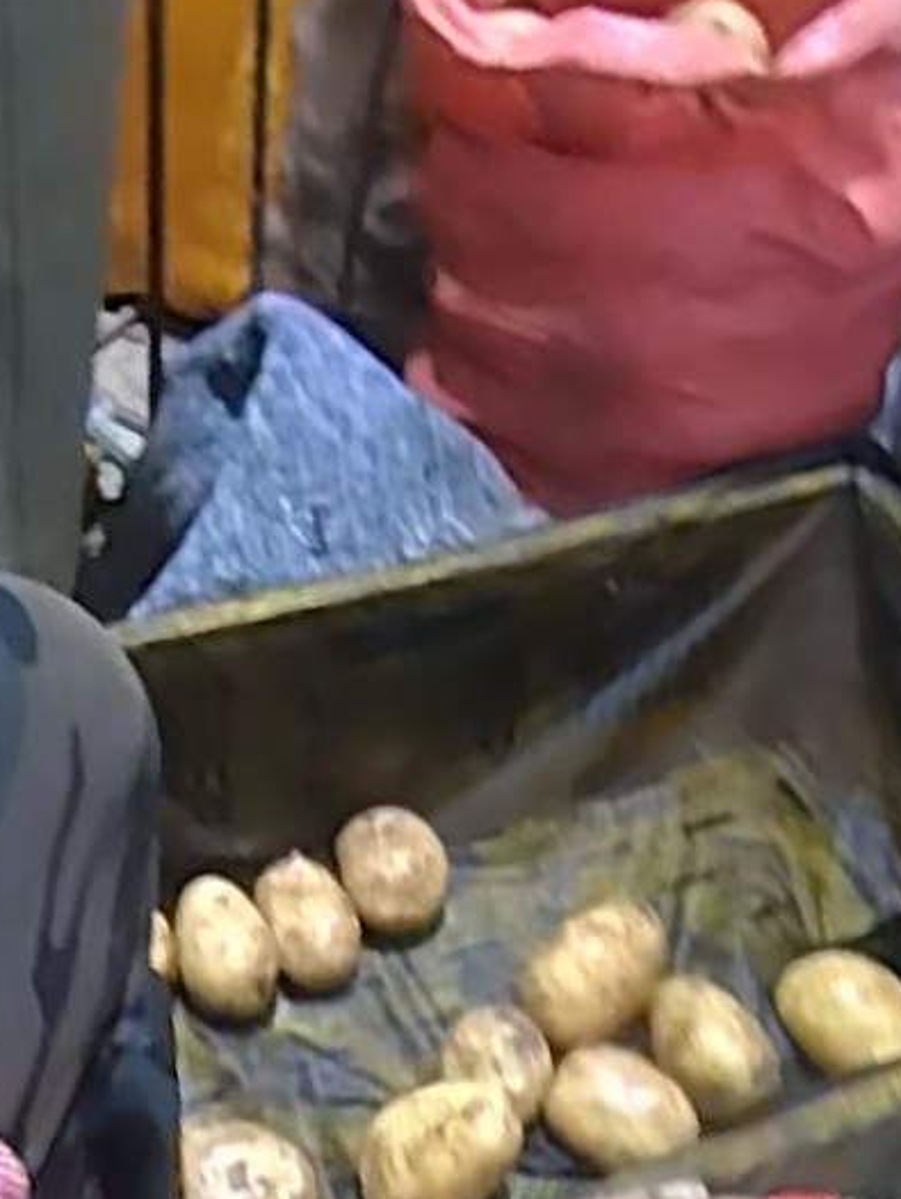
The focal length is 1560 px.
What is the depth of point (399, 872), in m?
0.939
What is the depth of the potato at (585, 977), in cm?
90.0
